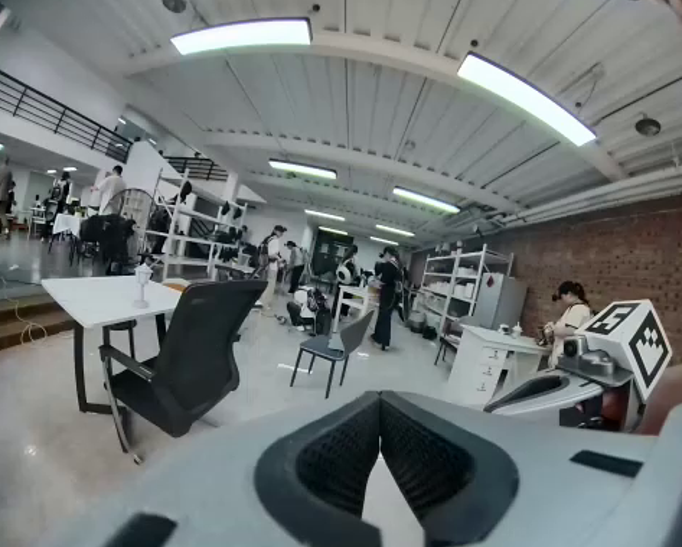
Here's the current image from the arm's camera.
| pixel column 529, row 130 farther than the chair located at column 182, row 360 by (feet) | 3 |
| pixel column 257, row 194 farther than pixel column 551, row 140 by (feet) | 12 |
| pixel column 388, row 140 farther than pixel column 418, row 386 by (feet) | 2 |
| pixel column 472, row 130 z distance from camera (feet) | 6 |
